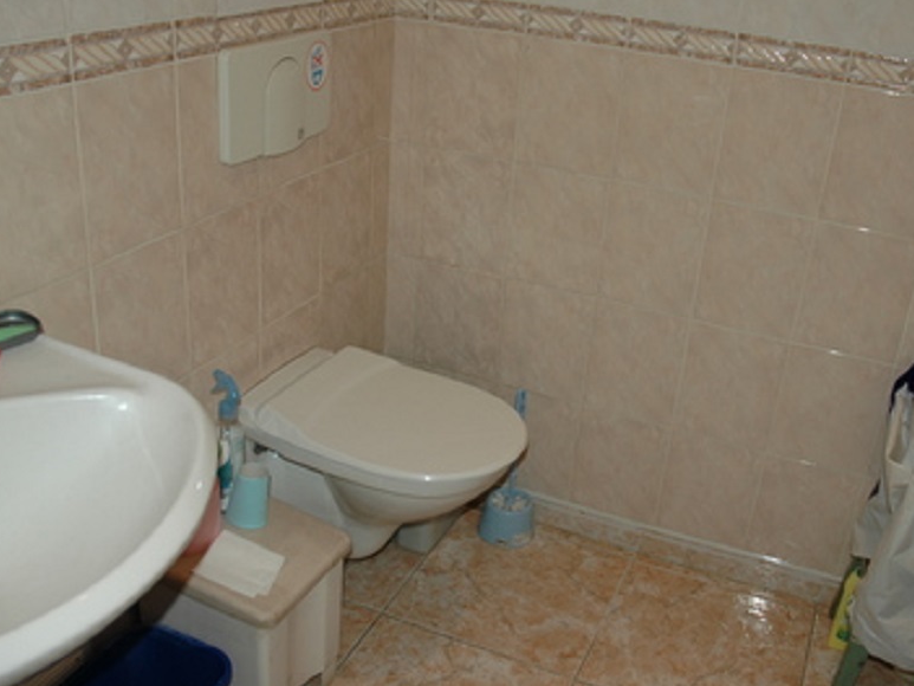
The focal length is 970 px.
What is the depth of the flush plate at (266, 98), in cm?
164.6
